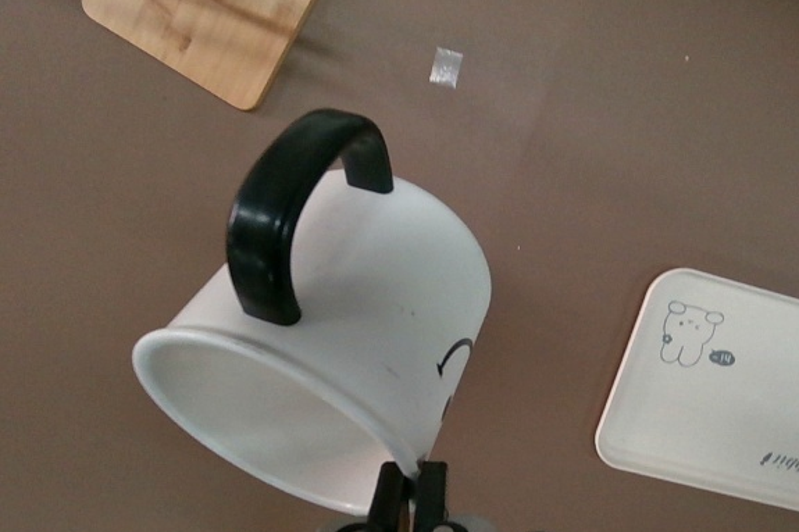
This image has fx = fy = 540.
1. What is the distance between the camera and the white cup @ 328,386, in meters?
Estimated at 0.131m.
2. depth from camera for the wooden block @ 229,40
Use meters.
That's 0.461m.
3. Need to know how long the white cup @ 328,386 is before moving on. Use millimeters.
It measures roughly 113mm.
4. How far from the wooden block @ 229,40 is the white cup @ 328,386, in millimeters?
That's roughly 437mm.
